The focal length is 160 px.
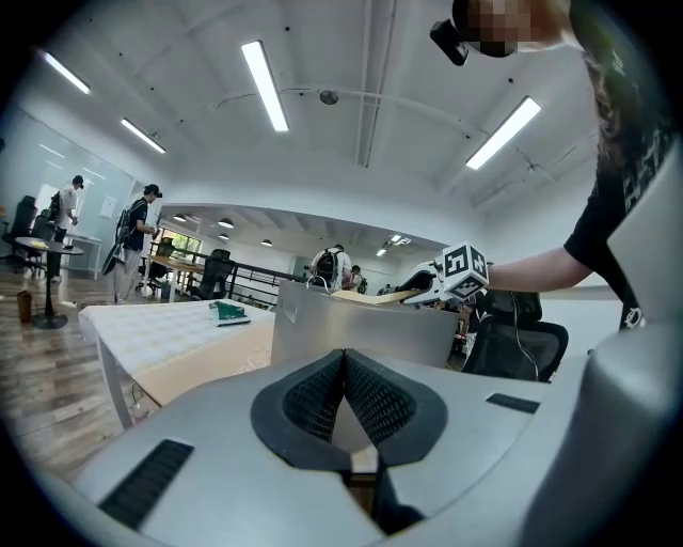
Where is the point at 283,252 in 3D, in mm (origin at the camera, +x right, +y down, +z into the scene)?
(-2157, -694, 5572)

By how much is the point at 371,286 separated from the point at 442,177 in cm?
400.5

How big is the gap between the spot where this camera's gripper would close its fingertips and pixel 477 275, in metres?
0.257

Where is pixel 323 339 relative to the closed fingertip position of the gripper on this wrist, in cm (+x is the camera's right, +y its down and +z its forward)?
(-3.0, 2.4, 6.7)

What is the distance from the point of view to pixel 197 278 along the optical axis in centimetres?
317.8

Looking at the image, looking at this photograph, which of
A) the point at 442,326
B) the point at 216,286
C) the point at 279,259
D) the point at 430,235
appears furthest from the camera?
the point at 279,259

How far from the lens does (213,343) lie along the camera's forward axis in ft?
1.395

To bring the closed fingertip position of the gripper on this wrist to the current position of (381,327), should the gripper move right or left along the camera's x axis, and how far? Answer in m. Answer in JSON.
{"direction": "right", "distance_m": 0.039}

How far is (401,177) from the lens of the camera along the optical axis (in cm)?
314.0

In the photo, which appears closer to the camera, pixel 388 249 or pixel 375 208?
pixel 375 208

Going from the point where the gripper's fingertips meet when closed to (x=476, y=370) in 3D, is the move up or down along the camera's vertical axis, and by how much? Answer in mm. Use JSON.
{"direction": "down", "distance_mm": 491}

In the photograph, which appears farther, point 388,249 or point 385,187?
point 388,249

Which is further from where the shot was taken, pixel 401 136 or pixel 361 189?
pixel 361 189

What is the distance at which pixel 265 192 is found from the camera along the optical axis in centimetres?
316.6

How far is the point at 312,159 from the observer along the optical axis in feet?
10.440

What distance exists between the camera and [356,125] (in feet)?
7.695

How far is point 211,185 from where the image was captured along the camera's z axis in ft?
10.555

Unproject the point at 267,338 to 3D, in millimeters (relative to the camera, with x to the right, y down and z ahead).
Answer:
(-316, 276, 608)

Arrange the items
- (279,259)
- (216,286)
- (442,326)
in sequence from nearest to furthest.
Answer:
(442,326) → (216,286) → (279,259)

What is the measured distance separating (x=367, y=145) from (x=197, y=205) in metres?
4.528

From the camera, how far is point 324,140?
9.303ft

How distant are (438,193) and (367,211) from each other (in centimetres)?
170.8

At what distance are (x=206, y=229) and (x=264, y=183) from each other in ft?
14.729

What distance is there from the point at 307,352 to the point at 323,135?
12.603ft

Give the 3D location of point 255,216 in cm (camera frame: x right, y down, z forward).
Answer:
(-314.1, -199.3, 519.5)

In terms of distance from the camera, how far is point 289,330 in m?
0.241

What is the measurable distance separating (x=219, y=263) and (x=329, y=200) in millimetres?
2356
